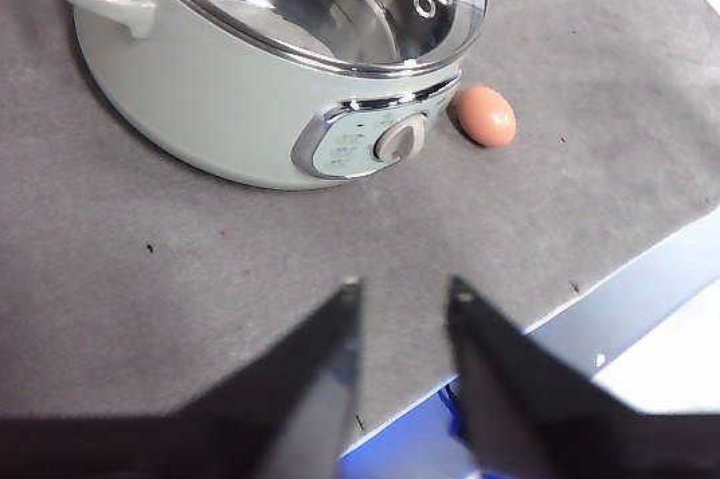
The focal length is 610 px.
Which direction, up or down in its own view, must the hand go to point right at the pot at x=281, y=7? Answer in a sentence. To aim directly at the pot, the end effector must shift, in its own camera frame, up.
From the fingertips, how far forward (along the gripper axis) is the egg? No need to be exact. Answer in a sentence. To be level with the egg, the gripper must still advance 39 cm.
Is the pot on the gripper's right or left side? Answer in a sentence. From the hand's current position, the pot is to the left.
